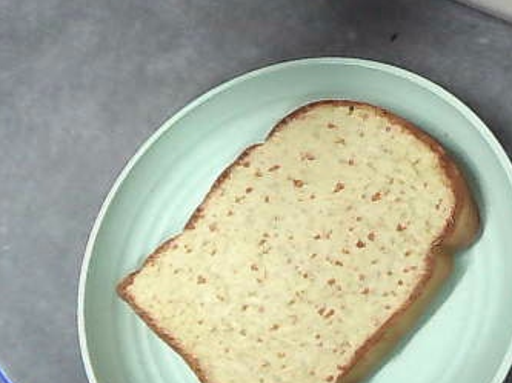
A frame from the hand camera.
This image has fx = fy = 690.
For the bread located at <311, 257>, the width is 13.8 centimeters.
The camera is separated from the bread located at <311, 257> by 29.2 centimeters.
